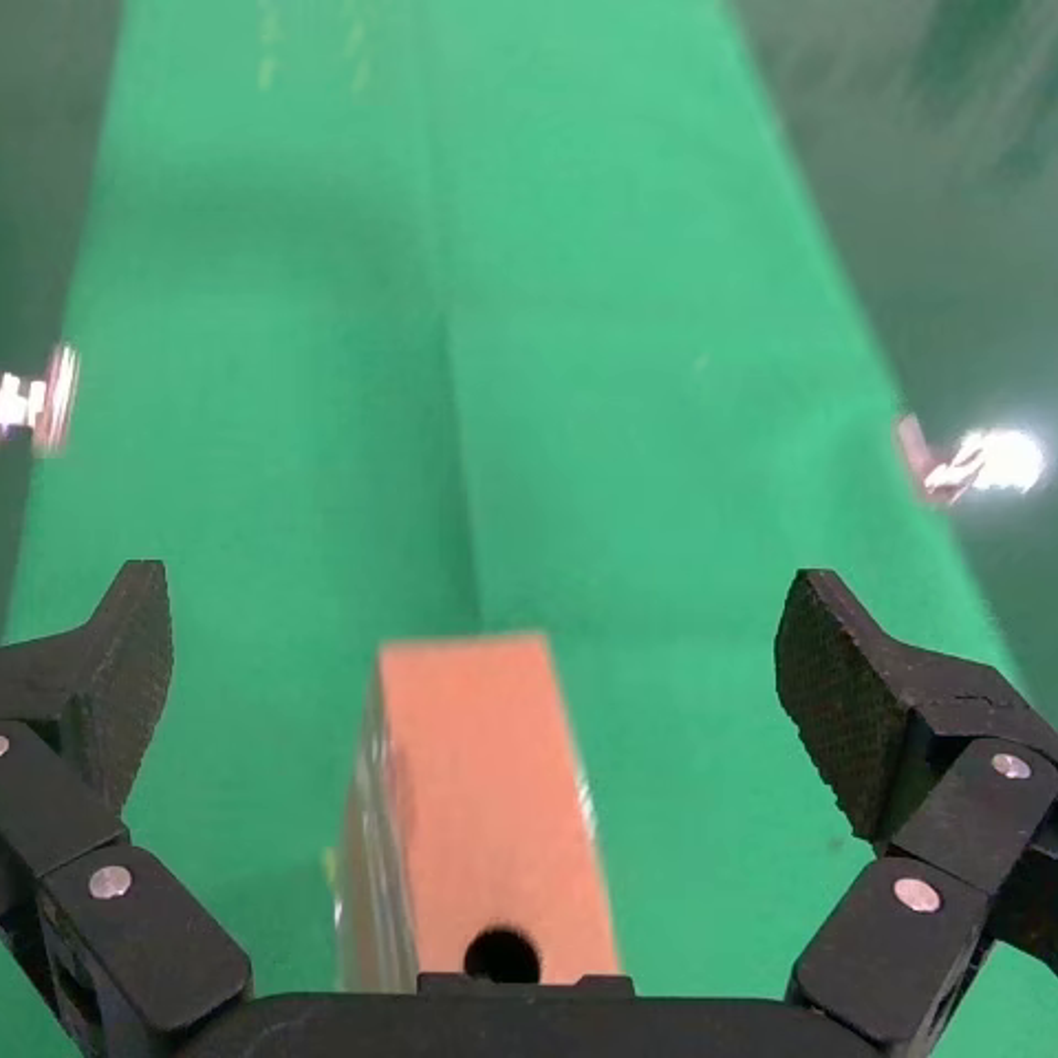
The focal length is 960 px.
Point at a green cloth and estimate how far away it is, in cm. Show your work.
Location: (488, 397)
Endpoints: (34, 494), (914, 498)
Apparent size = √((914 − 34)² + (498 − 494)²) = 880 px
Actual size ≈ 55.3 cm
Distance from the camera = focal length × actual size / apparent size = 960 × 55.3 / 880 = 60.3 cm
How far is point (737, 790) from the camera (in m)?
0.510
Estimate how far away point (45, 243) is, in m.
0.691
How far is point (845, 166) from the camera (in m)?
0.797
